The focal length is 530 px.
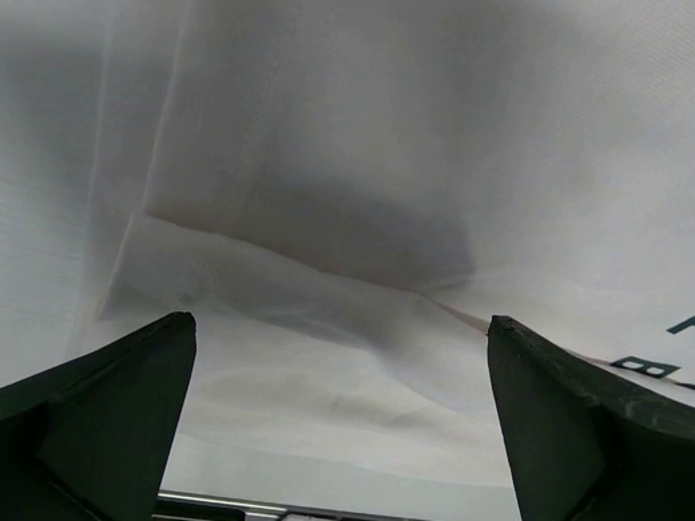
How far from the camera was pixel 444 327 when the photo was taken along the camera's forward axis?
18.1cm

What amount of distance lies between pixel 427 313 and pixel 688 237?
0.08 m

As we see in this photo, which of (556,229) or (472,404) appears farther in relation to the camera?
(472,404)

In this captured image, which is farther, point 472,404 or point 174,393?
point 472,404

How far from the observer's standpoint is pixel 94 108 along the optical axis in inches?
4.73

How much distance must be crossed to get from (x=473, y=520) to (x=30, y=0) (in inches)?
15.48

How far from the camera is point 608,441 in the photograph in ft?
0.25

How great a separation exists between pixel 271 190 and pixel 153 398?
59 millimetres

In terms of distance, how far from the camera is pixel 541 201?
0.457 feet

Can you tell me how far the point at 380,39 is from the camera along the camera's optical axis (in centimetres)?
10.7

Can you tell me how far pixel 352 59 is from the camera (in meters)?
0.11

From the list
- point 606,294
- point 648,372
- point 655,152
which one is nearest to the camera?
point 655,152

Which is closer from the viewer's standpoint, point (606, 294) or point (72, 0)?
point (72, 0)

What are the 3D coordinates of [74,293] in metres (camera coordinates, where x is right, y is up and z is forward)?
(-0.089, -0.011, 0.172)

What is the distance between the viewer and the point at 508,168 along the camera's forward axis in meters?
0.13

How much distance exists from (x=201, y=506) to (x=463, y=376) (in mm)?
234

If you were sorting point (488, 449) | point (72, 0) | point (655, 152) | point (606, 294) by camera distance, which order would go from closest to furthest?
point (72, 0) → point (655, 152) → point (606, 294) → point (488, 449)

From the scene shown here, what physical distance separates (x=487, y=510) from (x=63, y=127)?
351mm

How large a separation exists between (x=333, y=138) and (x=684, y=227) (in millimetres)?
103

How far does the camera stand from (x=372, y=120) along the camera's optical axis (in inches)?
4.79

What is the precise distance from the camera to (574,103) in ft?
0.38

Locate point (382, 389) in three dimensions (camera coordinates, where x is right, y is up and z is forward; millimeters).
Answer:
(15, -53, 215)

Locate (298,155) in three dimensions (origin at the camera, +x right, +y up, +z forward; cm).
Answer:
(-1.2, 2.6, 12.9)
